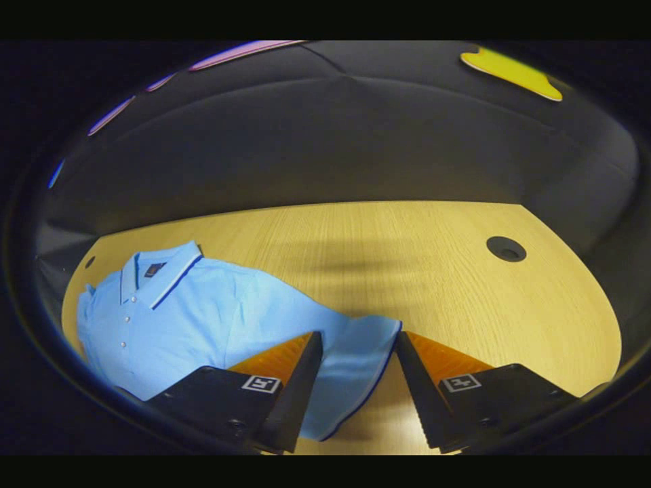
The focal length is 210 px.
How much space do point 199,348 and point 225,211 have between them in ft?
0.988

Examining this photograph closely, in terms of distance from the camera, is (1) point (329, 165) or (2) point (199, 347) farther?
(1) point (329, 165)

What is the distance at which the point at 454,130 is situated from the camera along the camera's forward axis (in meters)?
0.206

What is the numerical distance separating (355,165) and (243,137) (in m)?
0.182

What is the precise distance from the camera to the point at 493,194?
0.289 meters

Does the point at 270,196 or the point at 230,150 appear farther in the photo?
the point at 270,196

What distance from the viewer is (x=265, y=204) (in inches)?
14.00

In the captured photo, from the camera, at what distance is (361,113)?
0.211 meters

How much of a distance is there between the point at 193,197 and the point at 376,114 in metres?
0.357

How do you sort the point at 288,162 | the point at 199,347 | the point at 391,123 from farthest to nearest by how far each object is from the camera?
1. the point at 288,162
2. the point at 391,123
3. the point at 199,347

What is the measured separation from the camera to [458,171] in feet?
0.875

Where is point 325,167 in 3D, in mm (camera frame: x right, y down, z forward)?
(-3, -131, 288)

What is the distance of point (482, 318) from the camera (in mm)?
133

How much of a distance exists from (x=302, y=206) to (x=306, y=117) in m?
0.176

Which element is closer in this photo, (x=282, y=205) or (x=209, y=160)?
(x=209, y=160)

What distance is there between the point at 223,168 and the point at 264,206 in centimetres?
11.8

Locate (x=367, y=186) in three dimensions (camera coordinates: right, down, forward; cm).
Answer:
(6.4, -10.6, 31.4)

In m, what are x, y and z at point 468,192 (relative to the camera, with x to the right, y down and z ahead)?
(0.257, -0.118, 0.298)

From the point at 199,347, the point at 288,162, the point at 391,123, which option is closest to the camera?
the point at 199,347

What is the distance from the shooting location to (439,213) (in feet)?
0.938

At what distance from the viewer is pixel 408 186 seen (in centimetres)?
30.6

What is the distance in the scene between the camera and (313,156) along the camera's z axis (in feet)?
0.899

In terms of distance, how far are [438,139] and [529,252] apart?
9.38 inches
